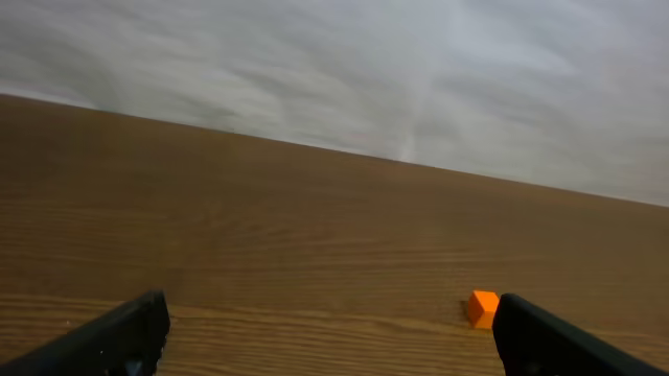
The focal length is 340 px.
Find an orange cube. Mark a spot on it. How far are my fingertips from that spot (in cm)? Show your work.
Where the fingertips would meet: pixel (327, 314), depth ≈ 9.6 cm
Orange cube: pixel (484, 301), depth ≈ 34.2 cm
Ahead = object depth − fingertip depth = 34.2 − 9.6 = 24.6 cm
Right of the fingertips ≈ 16.0 cm
Down from the fingertips ≈ 7.8 cm
Distance = √(ahead² + right² + down²) = √(24.6² + 16.0² + 7.8²) = 30.4 cm
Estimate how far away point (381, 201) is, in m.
0.530
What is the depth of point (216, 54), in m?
0.558
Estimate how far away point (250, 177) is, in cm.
50.5
